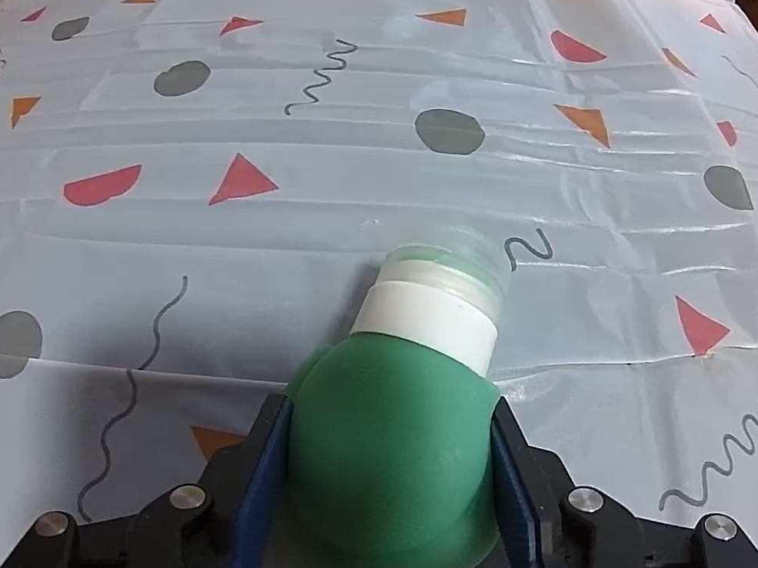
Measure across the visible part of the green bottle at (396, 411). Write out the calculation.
Real size: about 4.5 cm
Opposite edges: (295, 407), (491, 416)
Apparent size = sqrt((491 - 295)^2 + (416 - 407)^2) = 196 px
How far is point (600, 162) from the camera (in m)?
0.20
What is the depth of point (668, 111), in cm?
21.2
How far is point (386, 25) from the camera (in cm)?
24.8
